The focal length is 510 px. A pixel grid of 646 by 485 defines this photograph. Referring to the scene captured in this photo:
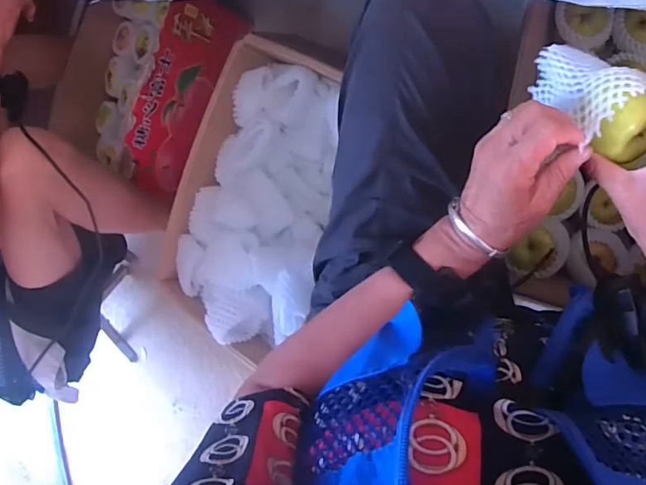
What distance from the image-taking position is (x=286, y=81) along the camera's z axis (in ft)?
2.182

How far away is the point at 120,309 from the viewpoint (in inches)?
47.51

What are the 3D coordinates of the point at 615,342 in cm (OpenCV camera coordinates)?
(21.4, 8.4, 33.8)

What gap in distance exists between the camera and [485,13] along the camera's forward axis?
1.316ft

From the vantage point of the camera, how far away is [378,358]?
31.4 centimetres

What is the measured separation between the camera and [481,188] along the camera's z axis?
0.334m

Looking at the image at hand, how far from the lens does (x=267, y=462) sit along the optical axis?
0.279 metres

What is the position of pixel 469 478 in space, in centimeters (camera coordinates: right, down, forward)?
(6.6, 12.6, 24.2)

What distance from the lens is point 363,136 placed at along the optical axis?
409mm

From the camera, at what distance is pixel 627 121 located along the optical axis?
0.296 m

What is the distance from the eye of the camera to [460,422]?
0.870 feet

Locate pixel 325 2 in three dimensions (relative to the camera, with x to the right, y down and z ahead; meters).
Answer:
(-0.017, -0.455, 0.919)
